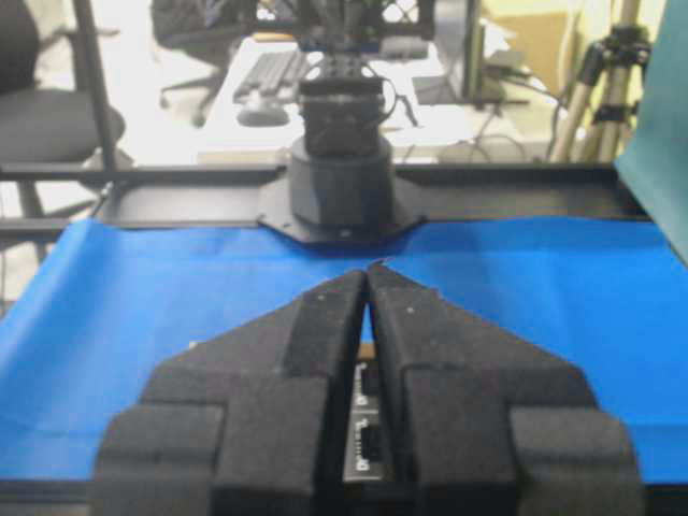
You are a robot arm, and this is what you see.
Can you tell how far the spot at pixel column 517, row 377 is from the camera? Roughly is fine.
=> 4 inches.
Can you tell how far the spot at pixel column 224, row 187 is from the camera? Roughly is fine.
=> 34 inches.
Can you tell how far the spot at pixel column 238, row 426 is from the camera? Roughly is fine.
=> 3 inches.
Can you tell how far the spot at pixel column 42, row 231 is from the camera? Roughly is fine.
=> 31 inches.
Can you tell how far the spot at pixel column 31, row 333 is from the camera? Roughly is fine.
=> 23 inches.
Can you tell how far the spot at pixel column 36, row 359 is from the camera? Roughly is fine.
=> 22 inches.
